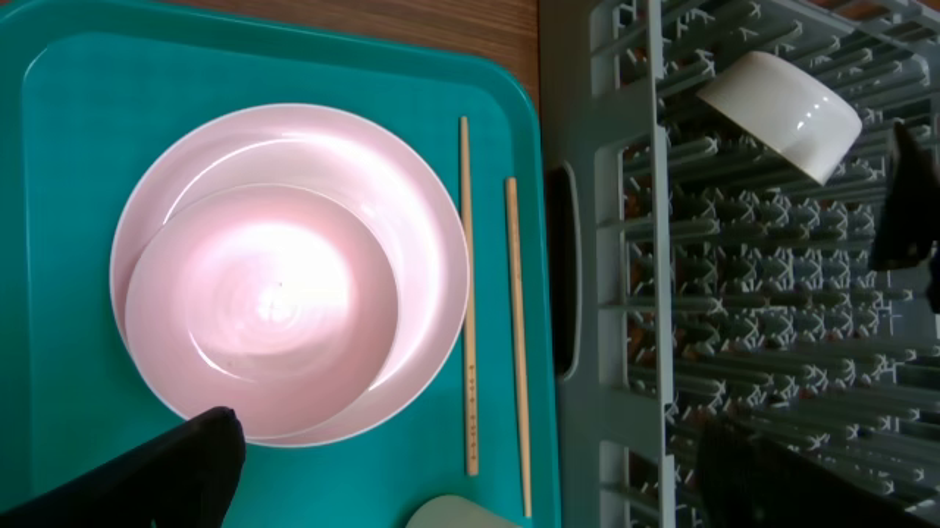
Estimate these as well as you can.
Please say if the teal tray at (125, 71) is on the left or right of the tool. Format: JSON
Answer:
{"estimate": "left"}
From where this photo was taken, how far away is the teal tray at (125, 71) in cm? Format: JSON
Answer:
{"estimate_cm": 24.2}
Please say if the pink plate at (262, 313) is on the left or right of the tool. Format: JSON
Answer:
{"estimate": "left"}
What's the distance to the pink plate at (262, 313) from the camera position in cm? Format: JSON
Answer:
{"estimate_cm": 26.2}
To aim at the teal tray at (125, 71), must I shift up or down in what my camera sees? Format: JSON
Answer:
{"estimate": "up"}
